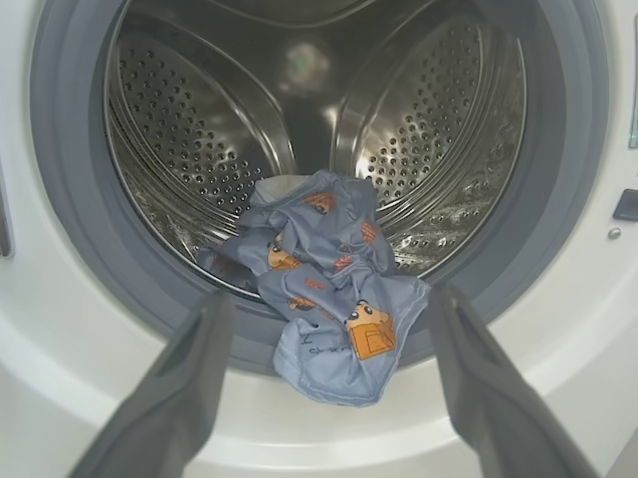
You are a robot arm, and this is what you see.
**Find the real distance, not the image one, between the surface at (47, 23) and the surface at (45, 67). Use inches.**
approx. 0.9in

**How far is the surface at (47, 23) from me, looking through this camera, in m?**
approx. 0.233m

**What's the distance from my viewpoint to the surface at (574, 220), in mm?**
approx. 317mm

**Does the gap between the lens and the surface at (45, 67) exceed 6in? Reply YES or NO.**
YES

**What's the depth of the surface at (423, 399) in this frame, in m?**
approx. 0.389m

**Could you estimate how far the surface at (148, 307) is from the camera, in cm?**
approx. 32.4cm

